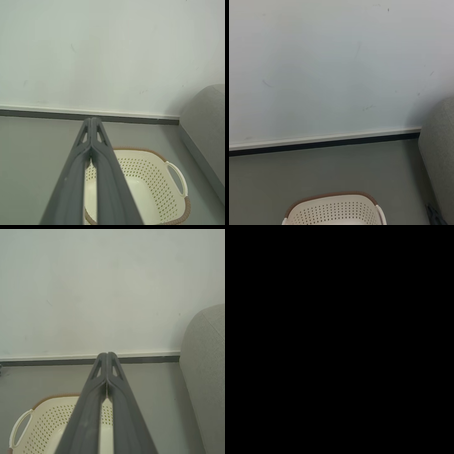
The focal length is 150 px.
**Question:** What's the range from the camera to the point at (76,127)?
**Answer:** approximately 28.9 inches

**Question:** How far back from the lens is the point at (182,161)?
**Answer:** approximately 28.5 inches

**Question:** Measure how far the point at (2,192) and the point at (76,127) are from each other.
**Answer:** approximately 15.7 inches

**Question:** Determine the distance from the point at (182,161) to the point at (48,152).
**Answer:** approximately 23.2 inches

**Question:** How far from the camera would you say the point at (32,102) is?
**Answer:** approximately 26.1 inches

